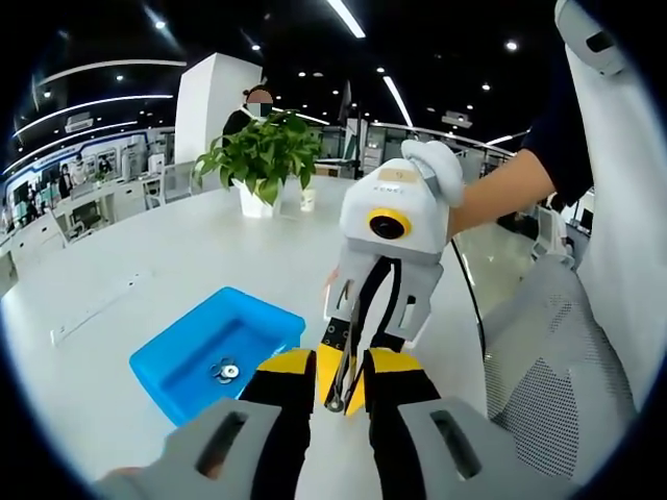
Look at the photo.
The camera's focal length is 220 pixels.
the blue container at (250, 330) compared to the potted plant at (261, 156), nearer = The blue container
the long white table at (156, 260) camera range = 37.0 centimeters
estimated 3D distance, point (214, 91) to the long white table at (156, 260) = 307.3 centimeters
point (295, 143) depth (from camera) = 55.9 centimeters
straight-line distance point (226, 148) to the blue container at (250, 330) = 51.9 centimeters
